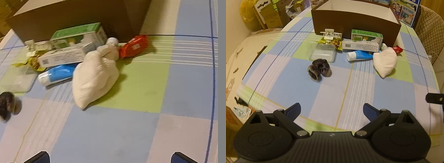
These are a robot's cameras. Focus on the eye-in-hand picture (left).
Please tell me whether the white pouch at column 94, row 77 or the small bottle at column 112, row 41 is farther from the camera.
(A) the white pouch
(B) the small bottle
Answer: B
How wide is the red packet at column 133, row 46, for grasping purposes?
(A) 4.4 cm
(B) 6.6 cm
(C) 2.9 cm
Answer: C
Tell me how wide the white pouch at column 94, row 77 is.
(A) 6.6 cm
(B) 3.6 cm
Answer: A
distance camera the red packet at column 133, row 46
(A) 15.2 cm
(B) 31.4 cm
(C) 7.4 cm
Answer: B
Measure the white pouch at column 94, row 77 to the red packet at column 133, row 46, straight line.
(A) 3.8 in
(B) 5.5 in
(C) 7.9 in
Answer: A
